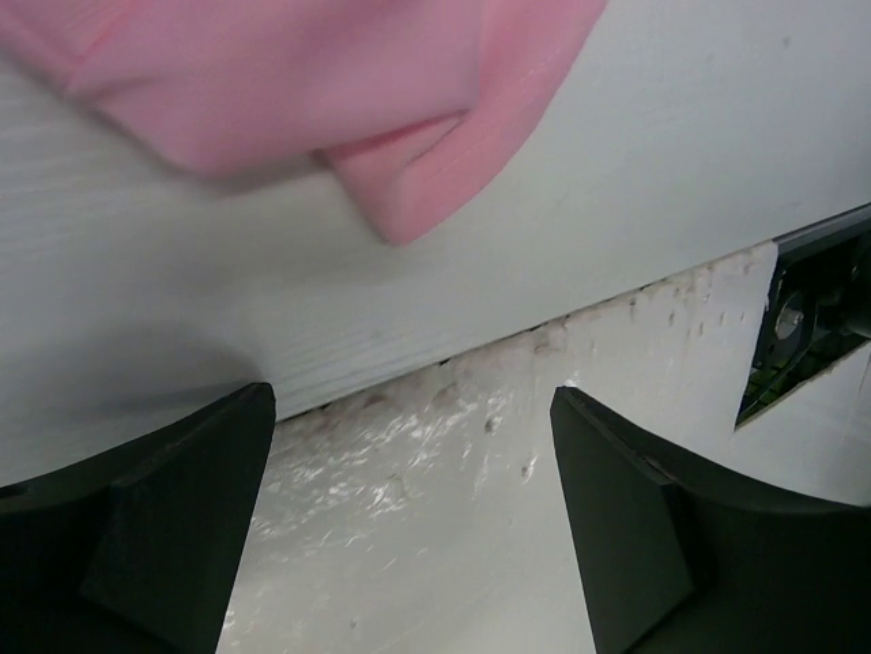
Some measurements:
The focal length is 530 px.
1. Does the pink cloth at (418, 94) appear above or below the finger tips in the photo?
above
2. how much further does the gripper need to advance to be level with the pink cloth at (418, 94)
approximately 3.8 centimetres
